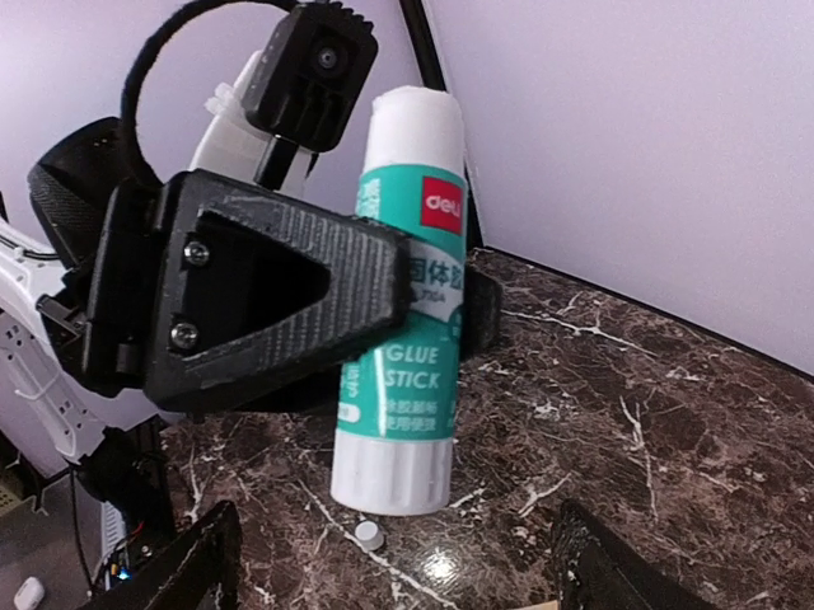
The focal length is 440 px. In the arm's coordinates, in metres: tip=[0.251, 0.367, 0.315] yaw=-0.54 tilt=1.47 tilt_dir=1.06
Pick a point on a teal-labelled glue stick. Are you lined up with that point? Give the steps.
Teal-labelled glue stick: pixel (400, 388)
Going straight down, the gripper lands at: (396, 527)
Error right in the picture: about 0.010 m
Error up in the picture: about 0.004 m
Picture right, in the arm's axes = (cos(yaw), sin(yaw)) = (cos(-0.54), sin(-0.54)) = (0.858, -0.514)
Picture up, in the arm's axes = (-sin(yaw), cos(yaw)) = (0.514, 0.858)
Move = error right * picture right + error up * picture up = 0.010 * (0.858, -0.514) + 0.004 * (0.514, 0.858) = (0.011, -0.002) m
Goal = tip + move = (0.251, 0.367) + (0.011, -0.002) = (0.262, 0.365) m
Distance to move = sqrt(0.011^2 + (-0.002)^2) = 0.011 m
Lined up (within 0.02 m)? 0.011 < 0.02, so yes
